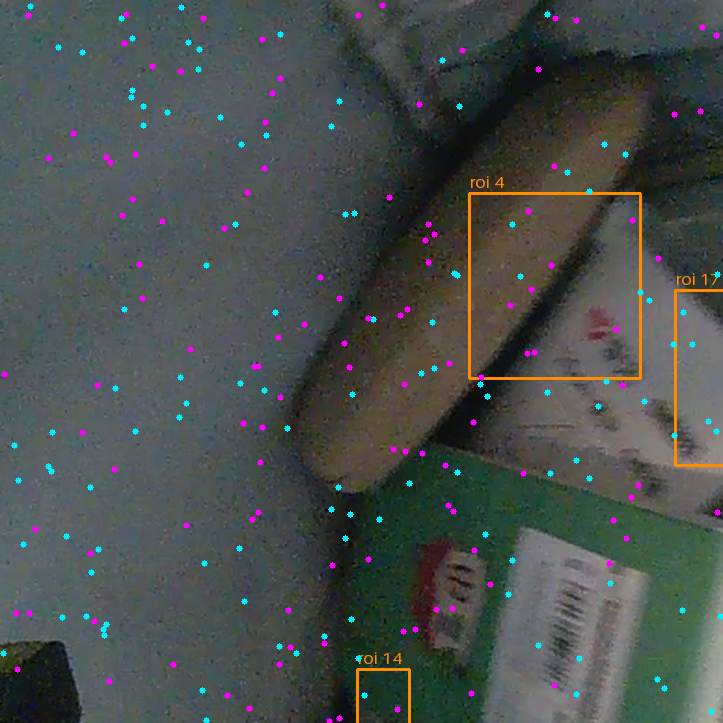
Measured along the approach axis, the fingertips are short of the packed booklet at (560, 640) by 5 cm.
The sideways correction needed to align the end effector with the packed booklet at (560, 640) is 3 cm to the right.
